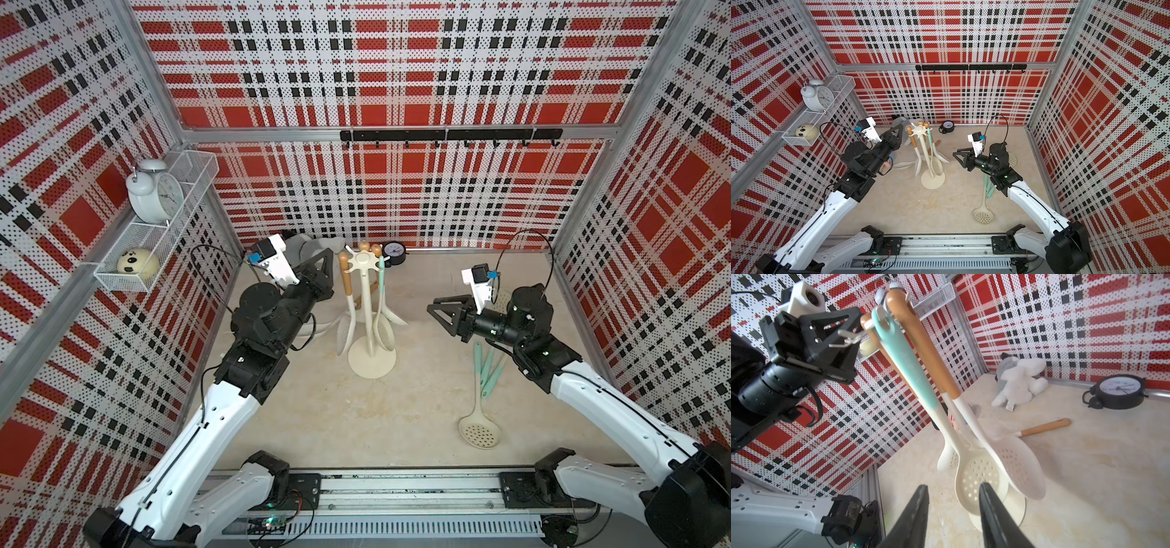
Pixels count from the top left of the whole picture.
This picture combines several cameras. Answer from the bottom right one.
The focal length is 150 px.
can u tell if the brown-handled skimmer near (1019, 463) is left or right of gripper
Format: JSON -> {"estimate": "right"}
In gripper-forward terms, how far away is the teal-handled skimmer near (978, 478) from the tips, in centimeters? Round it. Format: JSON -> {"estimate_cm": 13}
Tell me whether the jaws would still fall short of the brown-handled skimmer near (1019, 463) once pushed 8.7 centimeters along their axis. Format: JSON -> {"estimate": true}
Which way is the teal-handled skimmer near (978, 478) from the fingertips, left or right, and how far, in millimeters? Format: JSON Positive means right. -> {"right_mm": 45}
